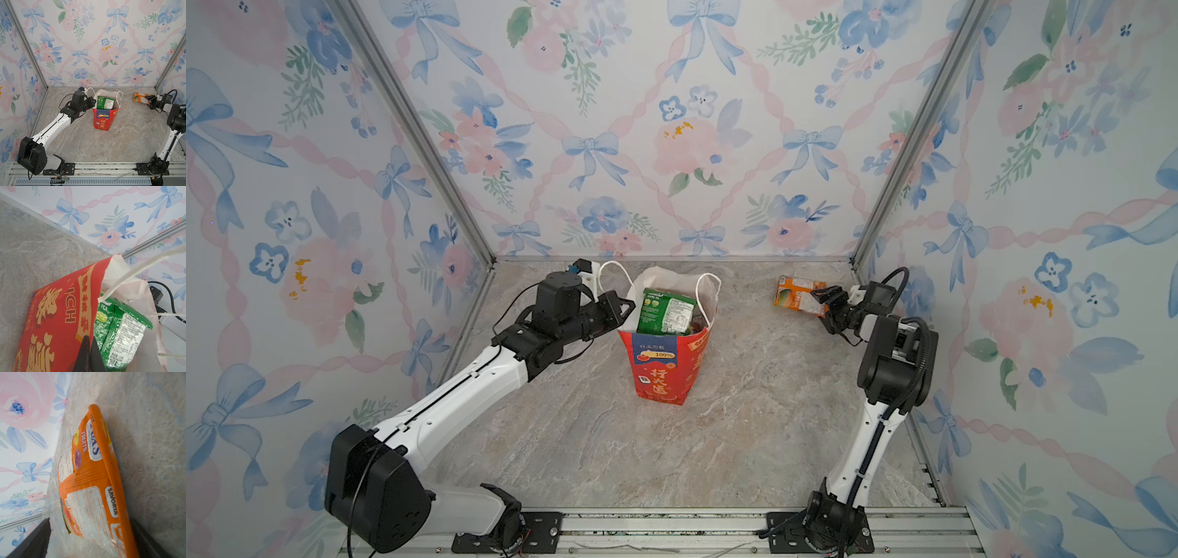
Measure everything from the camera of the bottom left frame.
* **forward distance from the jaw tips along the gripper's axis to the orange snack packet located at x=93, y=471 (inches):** 0.6
